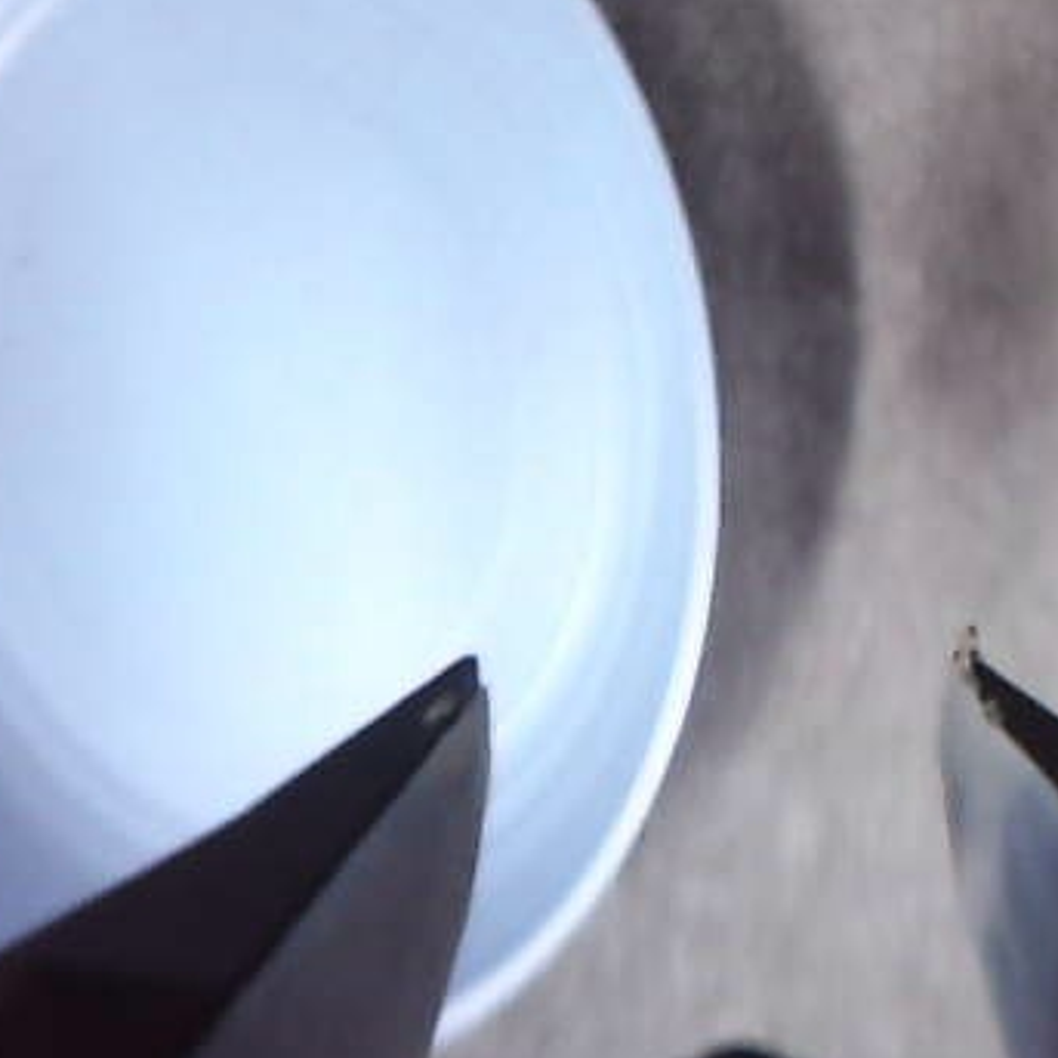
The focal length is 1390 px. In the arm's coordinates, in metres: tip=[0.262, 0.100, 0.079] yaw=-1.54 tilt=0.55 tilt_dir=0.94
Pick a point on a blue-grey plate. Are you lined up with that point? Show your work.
Blue-grey plate: pixel (205, 368)
Spot straight below the gripper: (949, 628)
Gap right in the image ≈ -0.130 m
Gap up in the image ≈ 0.033 m
Image right, in the arm's axes = (cos(yaw), sin(yaw)) = (cos(-1.54), sin(-1.54)) = (0.031, -1.000)
Image up, in the arm's axes = (-sin(yaw), cos(yaw)) = (1.000, 0.031)
Move = gap right × image right + gap up × image up = -0.130 × (0.031, -1.000) + 0.033 × (1.000, 0.031) = (0.029, 0.131) m
Target = tip + move = (0.262, 0.100) + (0.029, 0.131) = (0.291, 0.231) m
Length of the move = √(0.029² + 0.131²) = 0.134 m
Lined up (within 0.02 m)? 0.134 ≥ 0.02, so no
